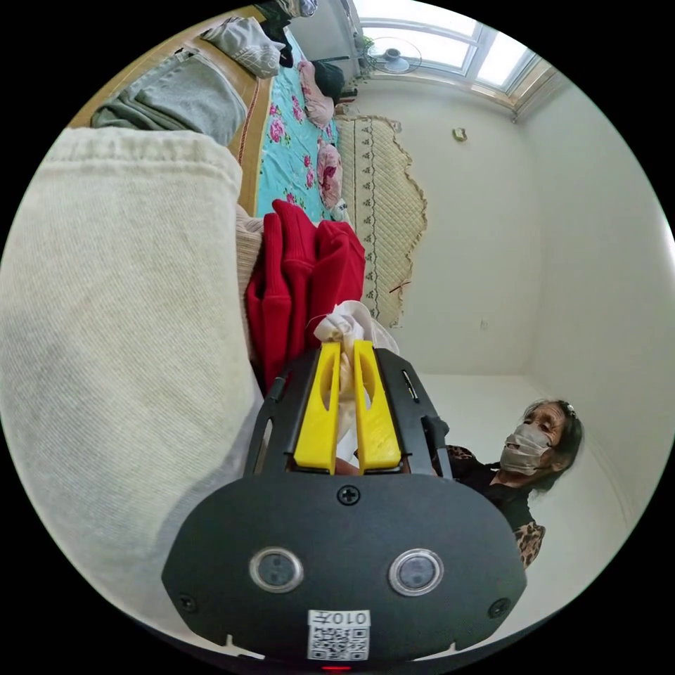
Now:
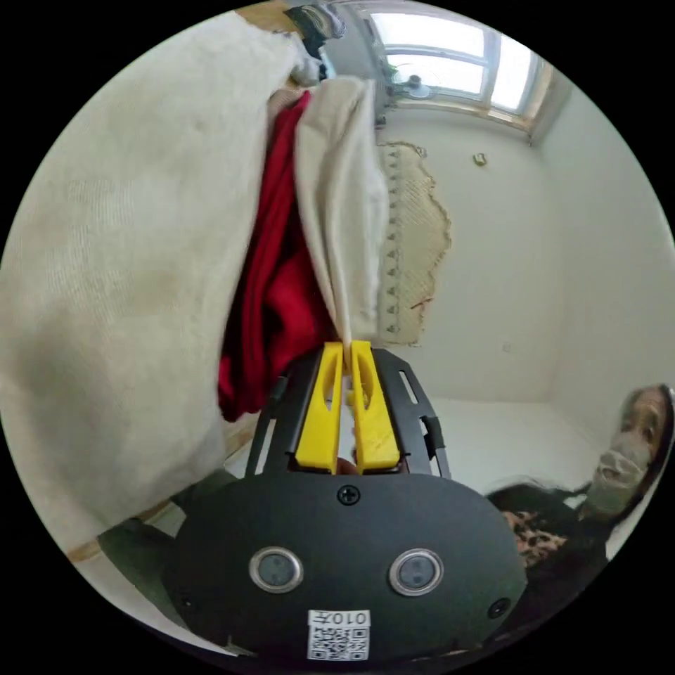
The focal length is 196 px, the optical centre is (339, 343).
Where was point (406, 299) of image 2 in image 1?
[384, 283]
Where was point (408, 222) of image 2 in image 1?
[383, 203]
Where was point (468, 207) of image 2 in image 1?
[446, 185]
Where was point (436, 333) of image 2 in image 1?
[416, 314]
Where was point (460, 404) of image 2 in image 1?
[442, 379]
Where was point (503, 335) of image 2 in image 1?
[481, 313]
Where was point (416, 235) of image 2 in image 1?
[392, 217]
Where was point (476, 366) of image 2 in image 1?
[455, 343]
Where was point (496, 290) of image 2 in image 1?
[475, 270]
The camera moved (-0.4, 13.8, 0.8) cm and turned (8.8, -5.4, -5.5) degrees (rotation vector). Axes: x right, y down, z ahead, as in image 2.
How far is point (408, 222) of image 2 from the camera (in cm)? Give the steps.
Match in image 1: (383, 203)
Lens distortion: too large to triangulate
Estimated depth ≈ 122.0 cm
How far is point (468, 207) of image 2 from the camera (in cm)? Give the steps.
Match in image 1: (446, 185)
Lens distortion: too large to triangulate
Estimated depth ≈ 108.5 cm
